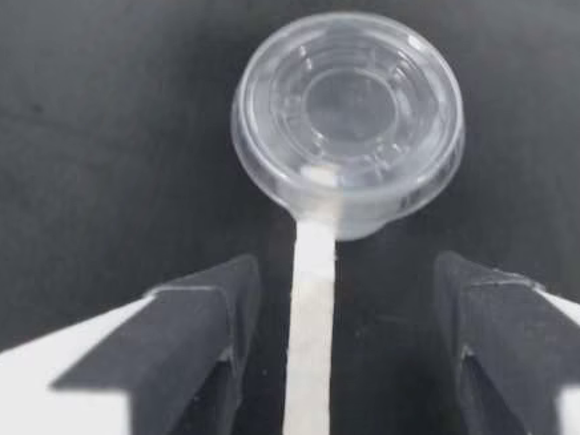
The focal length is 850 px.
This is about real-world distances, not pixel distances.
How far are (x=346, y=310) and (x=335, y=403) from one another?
0.064 feet

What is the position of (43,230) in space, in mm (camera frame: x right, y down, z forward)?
(-52, 3, 183)

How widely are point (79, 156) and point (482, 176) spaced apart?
0.089 meters

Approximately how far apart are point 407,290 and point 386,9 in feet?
0.243

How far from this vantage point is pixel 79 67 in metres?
0.202

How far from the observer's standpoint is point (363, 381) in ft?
0.546

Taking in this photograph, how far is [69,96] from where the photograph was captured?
19.8 centimetres

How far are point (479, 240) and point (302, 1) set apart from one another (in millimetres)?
75

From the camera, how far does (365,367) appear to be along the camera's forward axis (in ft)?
0.549

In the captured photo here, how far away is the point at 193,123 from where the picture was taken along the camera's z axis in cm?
19.4

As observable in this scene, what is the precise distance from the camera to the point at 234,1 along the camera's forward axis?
210 millimetres

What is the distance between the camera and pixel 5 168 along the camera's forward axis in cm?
19.0

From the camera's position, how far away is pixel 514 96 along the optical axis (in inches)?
7.73

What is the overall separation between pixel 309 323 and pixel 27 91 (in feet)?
0.281

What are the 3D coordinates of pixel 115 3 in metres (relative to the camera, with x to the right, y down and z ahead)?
(-0.042, -0.052, 0.210)

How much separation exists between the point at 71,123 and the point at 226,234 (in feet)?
0.149

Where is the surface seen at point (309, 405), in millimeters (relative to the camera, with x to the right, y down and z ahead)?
(4, 37, 165)

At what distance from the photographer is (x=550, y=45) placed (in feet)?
0.665
